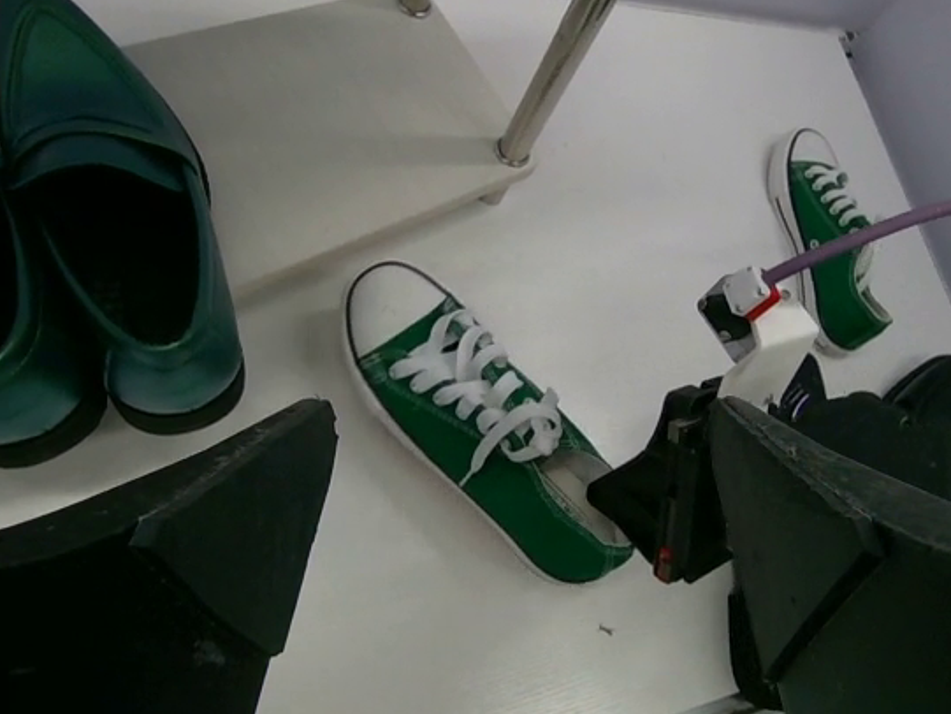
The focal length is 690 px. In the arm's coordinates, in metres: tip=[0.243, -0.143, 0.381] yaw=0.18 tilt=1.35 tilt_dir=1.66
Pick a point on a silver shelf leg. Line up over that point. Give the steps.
Silver shelf leg: at (570, 34)
Spot straight below the gripper: (345, 576)
Error right in the picture ≈ 0.084 m
Error up in the picture ≈ 0.314 m
Picture right, in the arm's axes = (cos(yaw), sin(yaw)) = (cos(0.18), sin(0.18)) = (0.984, 0.179)
Picture up, in the arm's axes = (-sin(yaw), cos(yaw)) = (-0.179, 0.984)
Move = error right × picture right + error up × picture up = 0.084 × (0.984, 0.179) + 0.314 × (-0.179, 0.984) = (0.026, 0.324) m
New position = tip + move = (0.243, -0.143) + (0.026, 0.324) = (0.269, 0.181) m
Length of the move = √(0.026² + 0.324²) = 0.325 m
Lined up before the move (within 0.02 m)? 0.325 ≥ 0.02, so no
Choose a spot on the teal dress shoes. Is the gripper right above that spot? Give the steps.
Teal dress shoes: at (113, 201)
Spot straight below the gripper: (345, 576)
Error right in the picture ≈ -0.154 m
Error up in the picture ≈ 0.168 m
Picture right, in the arm's axes = (cos(yaw), sin(yaw)) = (cos(0.18), sin(0.18)) = (0.984, 0.179)
Picture up, in the arm's axes = (-sin(yaw), cos(yaw)) = (-0.179, 0.984)
Move = error right × picture right + error up × picture up = -0.154 × (0.984, 0.179) + 0.168 × (-0.179, 0.984) = (-0.182, 0.138) m
New position = tip + move = (0.243, -0.143) + (-0.182, 0.138) = (0.061, -0.005) m
Length of the move = √((-0.182)² + 0.138²) = 0.228 m
Lined up (within 0.02 m)? 0.228 ≥ 0.02, so no
